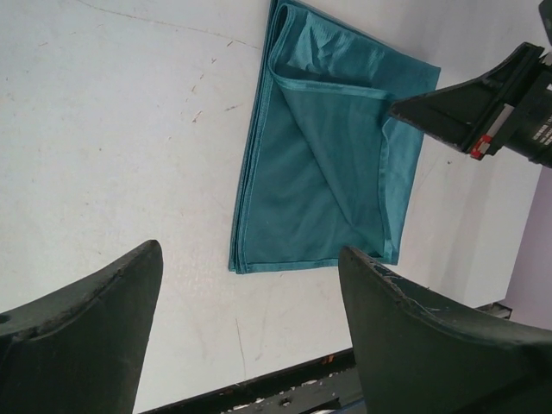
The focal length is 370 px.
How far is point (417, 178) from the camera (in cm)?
47.2
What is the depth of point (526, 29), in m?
0.554
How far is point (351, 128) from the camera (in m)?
0.376
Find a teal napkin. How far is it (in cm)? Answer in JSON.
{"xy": [329, 161], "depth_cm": 36.9}
